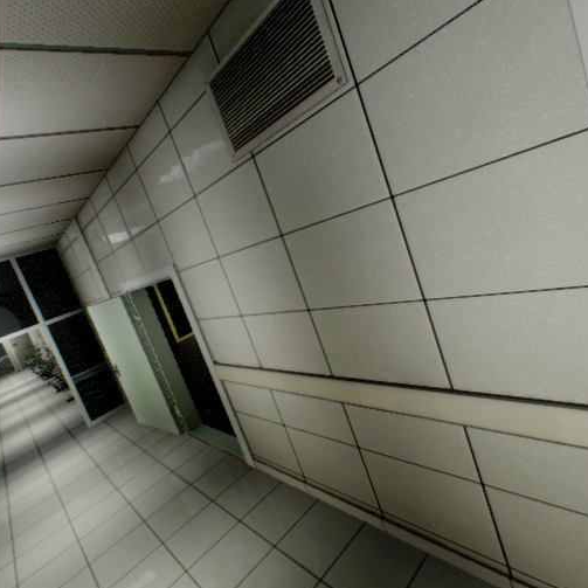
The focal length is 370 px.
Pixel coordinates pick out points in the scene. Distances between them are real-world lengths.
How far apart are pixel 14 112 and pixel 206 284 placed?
1.66 metres

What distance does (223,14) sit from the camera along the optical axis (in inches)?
75.1

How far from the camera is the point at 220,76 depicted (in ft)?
6.78

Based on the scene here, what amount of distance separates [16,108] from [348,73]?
1.91 metres

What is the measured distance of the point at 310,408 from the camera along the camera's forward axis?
2.74 m

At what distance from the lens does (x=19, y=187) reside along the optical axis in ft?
11.1

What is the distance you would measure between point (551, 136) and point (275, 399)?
255cm

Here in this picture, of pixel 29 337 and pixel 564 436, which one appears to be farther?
pixel 29 337

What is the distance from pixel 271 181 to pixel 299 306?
2.58ft

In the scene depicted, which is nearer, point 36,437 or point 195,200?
point 195,200

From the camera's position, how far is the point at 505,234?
133cm

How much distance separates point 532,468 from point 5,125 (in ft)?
11.0

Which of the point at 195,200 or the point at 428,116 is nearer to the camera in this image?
the point at 428,116

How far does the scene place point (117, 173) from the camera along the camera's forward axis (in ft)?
12.1

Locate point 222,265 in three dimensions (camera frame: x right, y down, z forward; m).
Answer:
(-0.54, -0.22, 2.89)

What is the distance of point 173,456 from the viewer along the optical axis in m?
4.74

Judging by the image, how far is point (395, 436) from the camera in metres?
2.18

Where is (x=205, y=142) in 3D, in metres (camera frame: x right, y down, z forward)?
(-0.58, -1.01, 2.45)

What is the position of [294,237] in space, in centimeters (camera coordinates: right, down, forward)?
(0, -33, 217)

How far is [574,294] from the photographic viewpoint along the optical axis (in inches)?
49.0

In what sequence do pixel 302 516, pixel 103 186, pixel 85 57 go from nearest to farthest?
pixel 85 57
pixel 302 516
pixel 103 186

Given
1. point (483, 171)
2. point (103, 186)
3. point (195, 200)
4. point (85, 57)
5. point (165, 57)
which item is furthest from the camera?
point (103, 186)

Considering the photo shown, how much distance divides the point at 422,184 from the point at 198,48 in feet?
5.31
